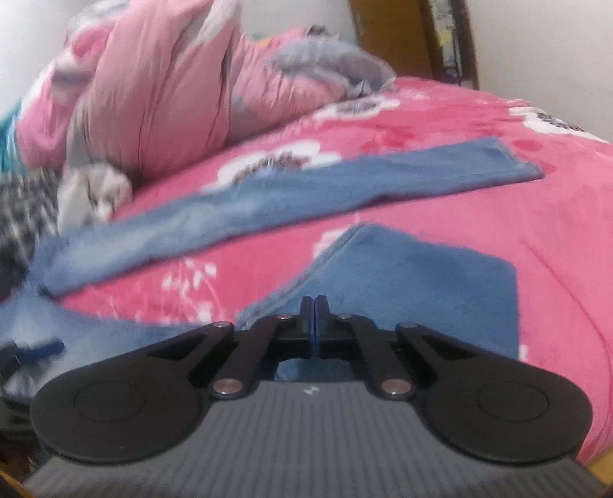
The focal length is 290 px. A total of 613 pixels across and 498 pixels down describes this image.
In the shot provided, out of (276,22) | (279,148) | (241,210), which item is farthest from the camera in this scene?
(276,22)

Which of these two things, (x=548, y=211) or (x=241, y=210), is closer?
(x=548, y=211)

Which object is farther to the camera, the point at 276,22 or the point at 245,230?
the point at 276,22

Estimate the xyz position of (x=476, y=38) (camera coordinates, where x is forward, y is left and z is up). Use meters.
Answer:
(1.321, -1.094, 1.332)

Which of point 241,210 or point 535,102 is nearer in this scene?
point 241,210

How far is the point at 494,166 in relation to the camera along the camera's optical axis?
0.26 m

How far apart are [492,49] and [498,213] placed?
5.971 ft

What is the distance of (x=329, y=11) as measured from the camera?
181.1 cm

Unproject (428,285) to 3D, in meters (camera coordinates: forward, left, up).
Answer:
(0.141, -0.061, -0.024)

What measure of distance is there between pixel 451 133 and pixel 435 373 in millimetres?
433

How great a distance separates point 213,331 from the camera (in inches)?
3.29

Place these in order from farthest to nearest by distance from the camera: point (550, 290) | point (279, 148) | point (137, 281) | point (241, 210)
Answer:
point (279, 148) → point (241, 210) → point (137, 281) → point (550, 290)

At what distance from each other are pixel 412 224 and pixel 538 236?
4.19 inches

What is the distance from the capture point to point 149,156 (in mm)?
532

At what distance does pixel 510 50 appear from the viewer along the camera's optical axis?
106.8cm

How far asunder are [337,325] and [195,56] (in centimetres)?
60.3

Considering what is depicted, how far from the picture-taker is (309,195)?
31.5cm

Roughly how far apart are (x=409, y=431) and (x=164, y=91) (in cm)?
62.6

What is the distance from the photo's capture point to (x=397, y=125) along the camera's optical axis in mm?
481

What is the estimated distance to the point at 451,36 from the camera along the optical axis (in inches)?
79.57

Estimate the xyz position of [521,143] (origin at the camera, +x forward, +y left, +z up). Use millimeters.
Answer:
(303, -290, 132)

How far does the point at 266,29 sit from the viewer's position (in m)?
1.91

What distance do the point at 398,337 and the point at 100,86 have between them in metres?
0.65
